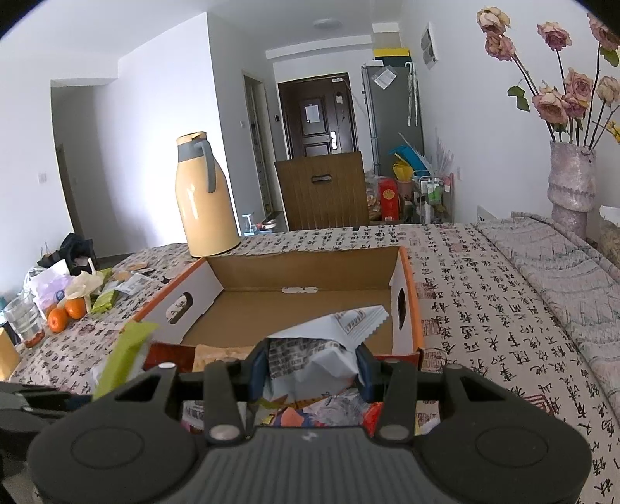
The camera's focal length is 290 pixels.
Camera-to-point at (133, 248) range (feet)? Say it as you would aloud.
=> Eleven feet.
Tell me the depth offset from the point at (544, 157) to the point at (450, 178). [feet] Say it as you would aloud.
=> Four feet.
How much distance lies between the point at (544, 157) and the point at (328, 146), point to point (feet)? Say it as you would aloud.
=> Fourteen feet.
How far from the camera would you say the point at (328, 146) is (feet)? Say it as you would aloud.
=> Fifteen feet.
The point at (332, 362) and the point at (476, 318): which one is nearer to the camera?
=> The point at (332, 362).
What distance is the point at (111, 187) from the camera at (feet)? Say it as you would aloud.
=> Ten feet.
